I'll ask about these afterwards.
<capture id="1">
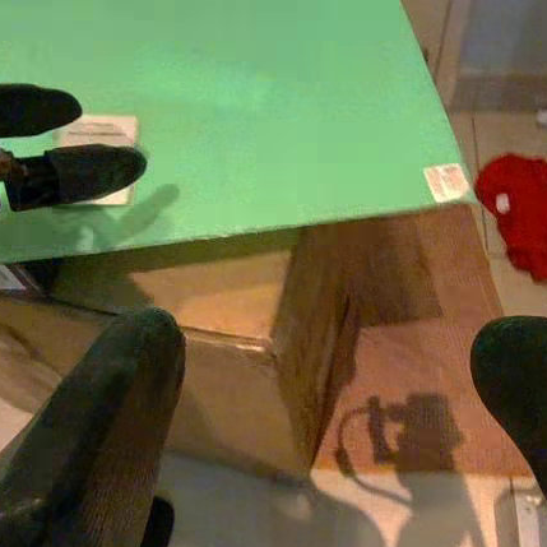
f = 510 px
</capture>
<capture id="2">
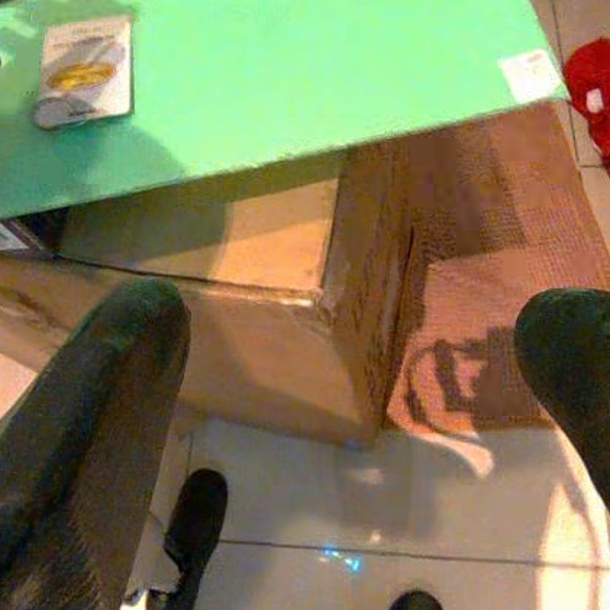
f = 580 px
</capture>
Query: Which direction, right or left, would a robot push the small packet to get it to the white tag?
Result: Right.
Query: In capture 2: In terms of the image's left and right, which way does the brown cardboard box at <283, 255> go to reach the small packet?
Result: Left.
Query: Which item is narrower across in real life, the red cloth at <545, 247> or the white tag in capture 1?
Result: The white tag.
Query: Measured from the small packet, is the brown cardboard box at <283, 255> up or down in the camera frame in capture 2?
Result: Down.
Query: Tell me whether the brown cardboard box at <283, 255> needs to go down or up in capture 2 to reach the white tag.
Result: Up.
